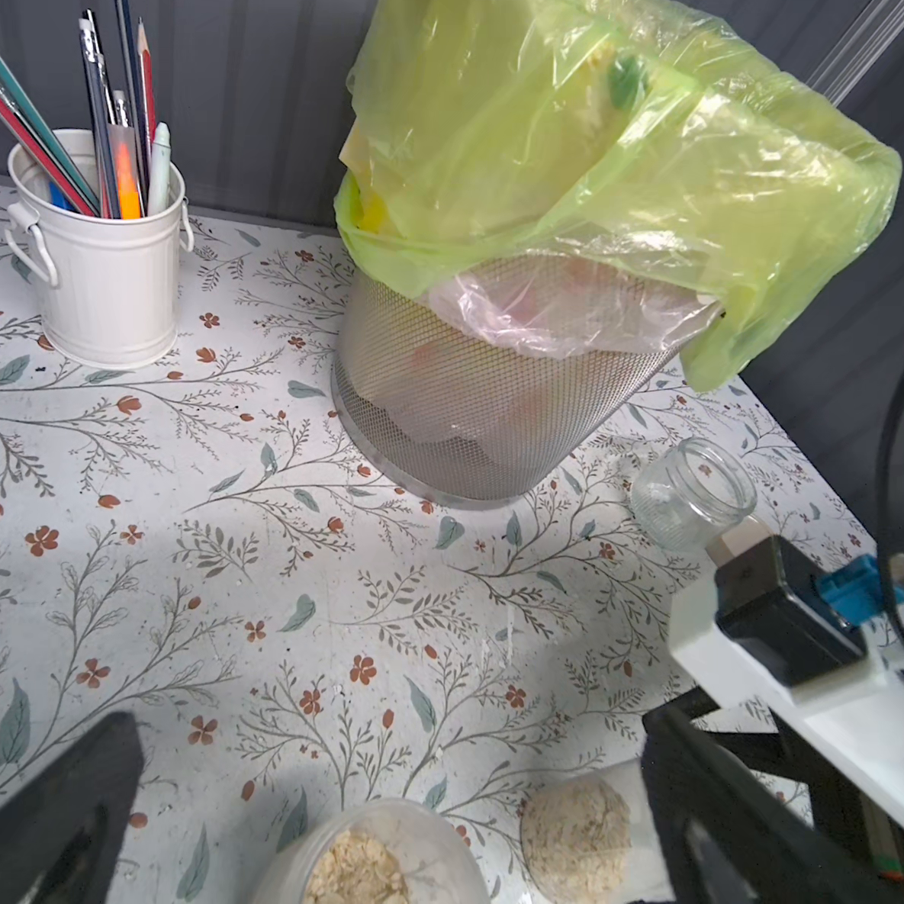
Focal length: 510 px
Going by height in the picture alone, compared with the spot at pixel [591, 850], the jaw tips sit higher.
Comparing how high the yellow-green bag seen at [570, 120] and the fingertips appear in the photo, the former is higher.
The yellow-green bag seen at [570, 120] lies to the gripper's right.
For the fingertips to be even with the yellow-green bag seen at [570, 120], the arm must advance 161 millimeters.
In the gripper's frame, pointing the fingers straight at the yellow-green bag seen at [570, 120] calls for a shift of 68 millimeters to the right and 103 millimeters up.
